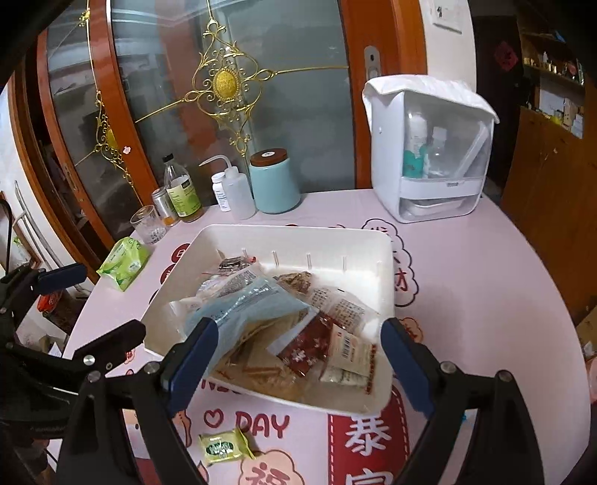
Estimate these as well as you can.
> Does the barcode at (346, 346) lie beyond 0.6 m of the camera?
no
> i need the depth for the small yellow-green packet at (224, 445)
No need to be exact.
~0.19 m
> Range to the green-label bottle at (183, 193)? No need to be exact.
~0.51 m
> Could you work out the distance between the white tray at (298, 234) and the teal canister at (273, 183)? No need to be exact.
~0.19 m
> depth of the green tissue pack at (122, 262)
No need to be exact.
~0.43 m
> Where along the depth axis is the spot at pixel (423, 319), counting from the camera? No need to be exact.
~0.29 m
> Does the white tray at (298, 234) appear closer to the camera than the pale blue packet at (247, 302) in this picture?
no
